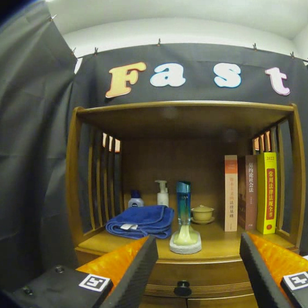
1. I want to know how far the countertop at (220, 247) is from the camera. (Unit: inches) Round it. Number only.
15
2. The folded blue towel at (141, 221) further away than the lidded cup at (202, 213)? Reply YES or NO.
NO
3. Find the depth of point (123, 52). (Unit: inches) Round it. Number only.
56
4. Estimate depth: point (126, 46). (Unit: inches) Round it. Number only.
59
